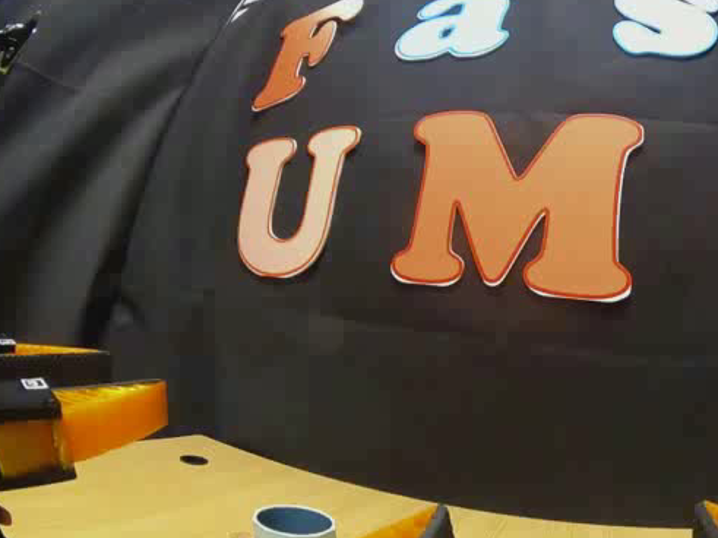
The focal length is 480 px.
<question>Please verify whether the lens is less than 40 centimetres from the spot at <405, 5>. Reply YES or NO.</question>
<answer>NO.</answer>
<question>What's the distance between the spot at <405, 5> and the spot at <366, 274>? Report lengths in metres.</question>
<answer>0.652 metres.</answer>
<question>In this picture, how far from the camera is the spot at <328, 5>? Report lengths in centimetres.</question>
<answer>101.0 centimetres.</answer>
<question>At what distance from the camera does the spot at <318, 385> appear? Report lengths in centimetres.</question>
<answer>81.3 centimetres.</answer>
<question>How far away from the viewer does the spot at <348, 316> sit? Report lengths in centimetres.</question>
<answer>79.4 centimetres.</answer>
